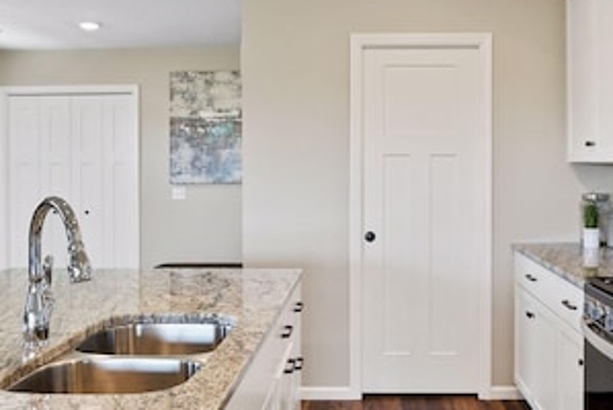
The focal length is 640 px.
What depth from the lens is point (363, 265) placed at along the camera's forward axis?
3.66 meters

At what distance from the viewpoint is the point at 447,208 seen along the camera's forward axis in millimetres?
3617

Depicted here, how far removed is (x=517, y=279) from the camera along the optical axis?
3.48 m

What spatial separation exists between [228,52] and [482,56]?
9.84ft

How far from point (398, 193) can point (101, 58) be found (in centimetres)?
366

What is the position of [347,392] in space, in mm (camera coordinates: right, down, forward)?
(242, 1054, 3673)

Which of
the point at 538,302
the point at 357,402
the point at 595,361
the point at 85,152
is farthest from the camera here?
the point at 85,152

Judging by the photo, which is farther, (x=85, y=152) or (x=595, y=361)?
(x=85, y=152)

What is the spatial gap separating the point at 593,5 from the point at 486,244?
138 cm

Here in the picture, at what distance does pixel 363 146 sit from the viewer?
3.63 m

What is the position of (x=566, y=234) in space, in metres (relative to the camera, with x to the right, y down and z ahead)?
(1.47, 0.17, 3.51)

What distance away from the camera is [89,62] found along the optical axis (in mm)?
6071

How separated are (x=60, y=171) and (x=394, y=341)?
3.86m

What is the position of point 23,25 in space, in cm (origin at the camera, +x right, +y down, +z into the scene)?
(-217, -139, 514)

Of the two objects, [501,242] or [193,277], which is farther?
[501,242]

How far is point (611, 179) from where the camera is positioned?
348 cm

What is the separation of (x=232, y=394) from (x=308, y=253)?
7.70ft

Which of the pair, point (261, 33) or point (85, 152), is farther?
point (85, 152)

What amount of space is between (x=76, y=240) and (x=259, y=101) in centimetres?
212

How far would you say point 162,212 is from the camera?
6.07 m

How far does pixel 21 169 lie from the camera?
6161 mm

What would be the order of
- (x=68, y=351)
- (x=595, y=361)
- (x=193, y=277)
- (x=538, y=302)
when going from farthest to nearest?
1. (x=538, y=302)
2. (x=193, y=277)
3. (x=595, y=361)
4. (x=68, y=351)

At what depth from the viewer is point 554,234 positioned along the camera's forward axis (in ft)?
11.6
